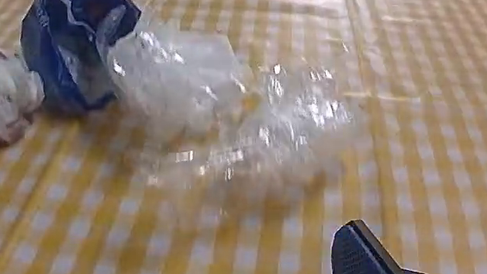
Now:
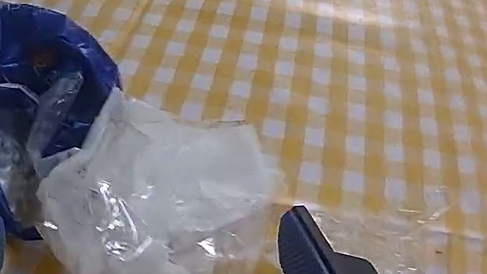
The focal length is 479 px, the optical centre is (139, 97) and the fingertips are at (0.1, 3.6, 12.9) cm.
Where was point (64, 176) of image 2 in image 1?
[123, 44]
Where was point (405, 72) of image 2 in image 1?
[332, 26]
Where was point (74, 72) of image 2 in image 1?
[120, 7]
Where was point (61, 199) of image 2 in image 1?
[122, 56]
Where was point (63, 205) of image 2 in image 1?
[124, 59]
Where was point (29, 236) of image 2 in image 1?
[94, 107]
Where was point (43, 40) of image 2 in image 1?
out of view
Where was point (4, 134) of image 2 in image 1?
[72, 54]
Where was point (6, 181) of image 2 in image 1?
[76, 79]
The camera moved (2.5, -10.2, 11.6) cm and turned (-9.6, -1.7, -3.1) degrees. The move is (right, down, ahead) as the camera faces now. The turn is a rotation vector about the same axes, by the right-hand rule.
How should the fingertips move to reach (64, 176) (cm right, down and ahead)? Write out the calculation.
Match in image 1: (123, 44)
Lens distortion: small
Corrected for the turn = (123, 44) rotated by (9.6, 1.7, 3.1) degrees = (142, -40)
Disparity in y = -40 - 176 = -216 px
Pixels from centre = -40 - 97 = -137 px
Depth = (focal length * move down - pixels from centre * move ahead) / disparity = (479 * (-10.2) - (-137) * 11.6) / (-216) = (-4885.8 - (-1589.2)) / (-216) = -3296.6 / (-216) = 15.3 cm
Right of the camera = (x - centre x) * depth / focal length = (64 - 139) * 15.3 / 479 = -2.4 cm
Down from the camera = (y - centre y) * depth / focal length = (176 - 97) * 15.3 / 479 = 2.5 cm
Offset = (right, down, depth) - fingertips = (-2.4, 2.5, 15.3) - (0.1, 3.6, 12.9) = (-2.5, -1.1, 2.4) cm
Would the fingertips close on that exact spot? no
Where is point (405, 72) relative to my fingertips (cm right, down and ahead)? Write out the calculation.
Match in image 1: (332, 26)
Lens distortion: large, but it has little effect on this depth
Corrected for the turn = (332, 26) rotated by (9.6, 1.7, 3.1) degrees = (363, -49)
Disparity in y = -49 - 72 = -121 px
Pixels from centre = -49 - 97 = -146 px
Depth = (focal length * move down - pixels from centre * move ahead) / disparity = (479 * (-10.2) - (-146) * 11.6) / (-121) = (-4885.8 - (-1693.6)) / (-121) = -3192.2 / (-121) = 26.4 cm
Right of the camera ~ 16.5 cm
Down from the camera ~ -1.5 cm
Offset = (right, down, depth) - fingertips = (16.5, -1.5, 26.4) - (0.1, 3.6, 12.9) = (16.4, -5.1, 13.5) cm
Would the fingertips close on that exact spot? no
